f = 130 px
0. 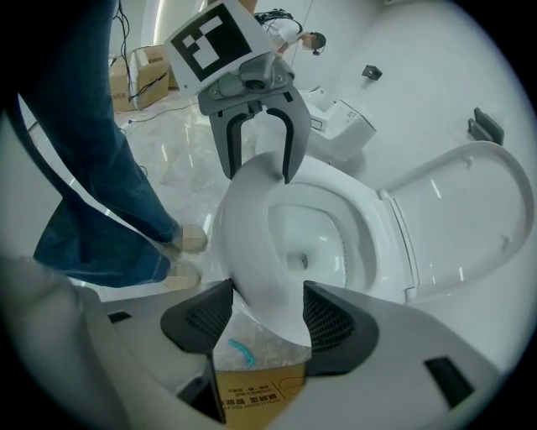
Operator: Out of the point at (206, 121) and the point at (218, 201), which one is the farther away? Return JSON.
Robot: {"value": "point at (206, 121)"}
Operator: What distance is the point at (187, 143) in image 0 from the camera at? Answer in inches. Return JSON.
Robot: {"value_in": 28.2}
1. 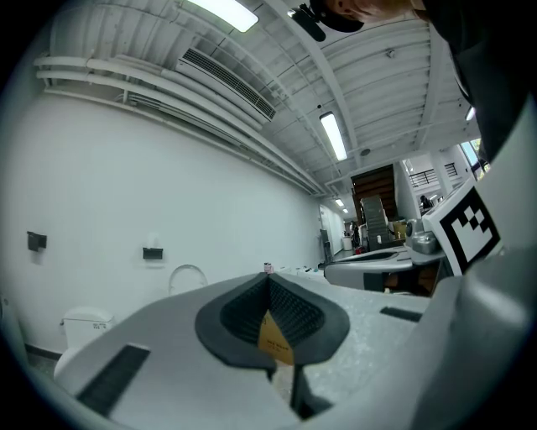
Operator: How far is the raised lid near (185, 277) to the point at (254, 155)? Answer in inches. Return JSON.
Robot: {"value_in": 84.4}
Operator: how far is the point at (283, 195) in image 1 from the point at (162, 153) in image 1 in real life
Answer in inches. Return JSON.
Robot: {"value_in": 90.6}
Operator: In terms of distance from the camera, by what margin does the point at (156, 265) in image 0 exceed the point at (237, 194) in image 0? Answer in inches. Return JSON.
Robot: {"value_in": 6.1}
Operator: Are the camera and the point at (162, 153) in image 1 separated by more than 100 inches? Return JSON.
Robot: {"value": false}
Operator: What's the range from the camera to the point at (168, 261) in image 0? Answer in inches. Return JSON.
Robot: {"value_in": 14.4}
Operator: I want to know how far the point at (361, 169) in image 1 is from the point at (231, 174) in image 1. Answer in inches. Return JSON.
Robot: {"value_in": 126.0}
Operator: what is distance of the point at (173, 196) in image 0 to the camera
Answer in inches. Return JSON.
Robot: {"value_in": 21.3}
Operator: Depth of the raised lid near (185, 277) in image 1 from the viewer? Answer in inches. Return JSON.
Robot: {"value_in": 34.9}
